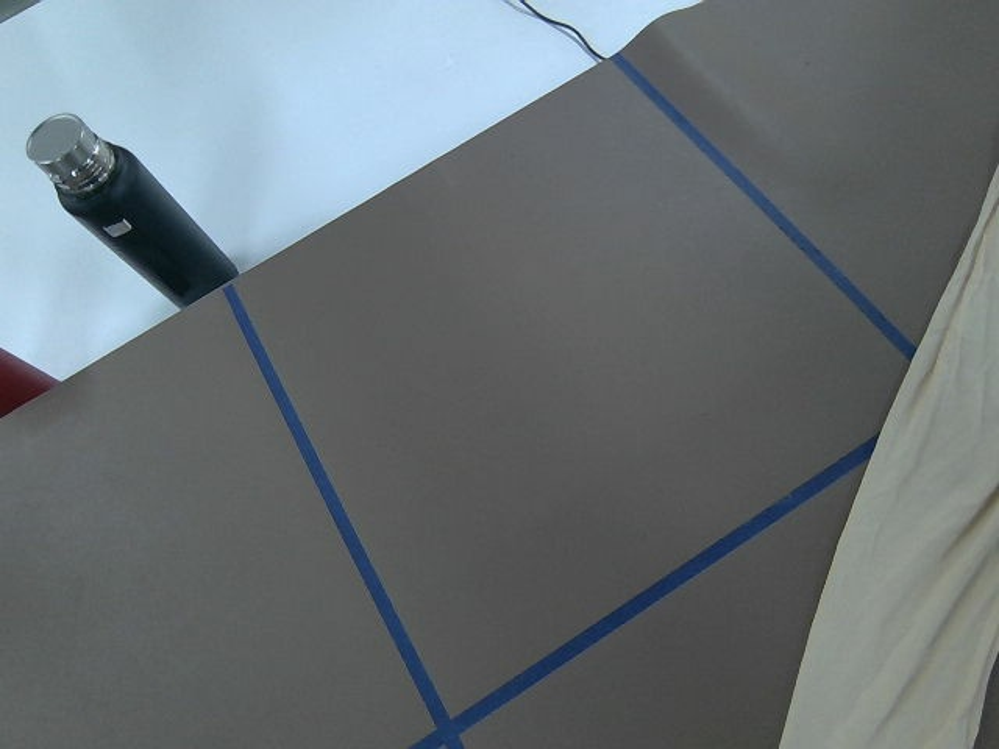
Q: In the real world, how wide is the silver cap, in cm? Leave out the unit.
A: 6.3
